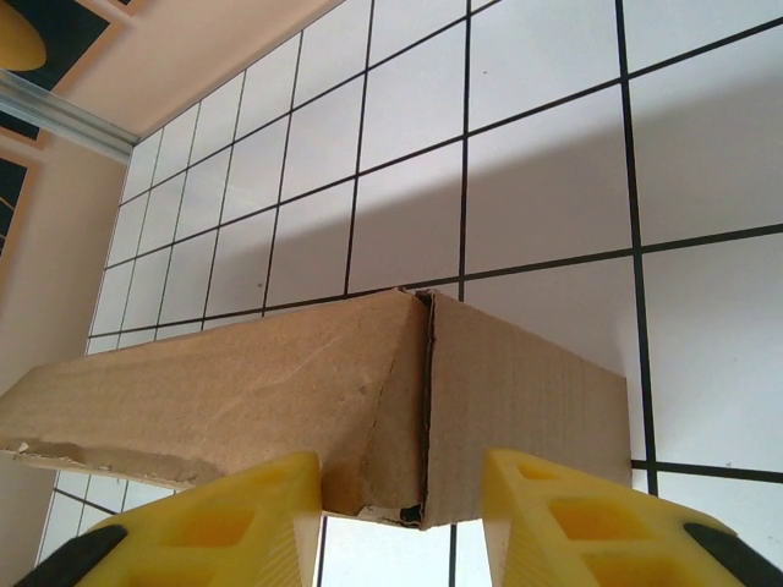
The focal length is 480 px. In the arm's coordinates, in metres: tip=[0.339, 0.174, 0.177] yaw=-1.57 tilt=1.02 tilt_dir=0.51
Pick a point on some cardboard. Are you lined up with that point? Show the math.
Cardboard: at (395, 384)
Going straight down, the gripper lands at: (401, 476)
Offset right in the picture ~ 0.000 m
Offset up in the picture ~ 0.018 m
Picture right, in the arm's axes = (cos(yaw), sin(yaw)) = (cos(-1.57), sin(-1.57)) = (0.001, -1.000)
Picture up, in the arm's axes = (-sin(yaw), cos(yaw)) = (1.000, 0.001)
Move = offset right * picture right + offset up * picture up = 0.000 * (0.001, -1.000) + 0.018 * (1.000, 0.001) = (0.018, 0.000) m
Target = tip + move = (0.339, 0.174) + (0.018, 0.000) = (0.357, 0.174) m
Length of the move = sqrt(0.018**2 + 0.000**2) = 0.018 m
Lined up (within 0.02 m)? 0.018 < 0.02, so yes
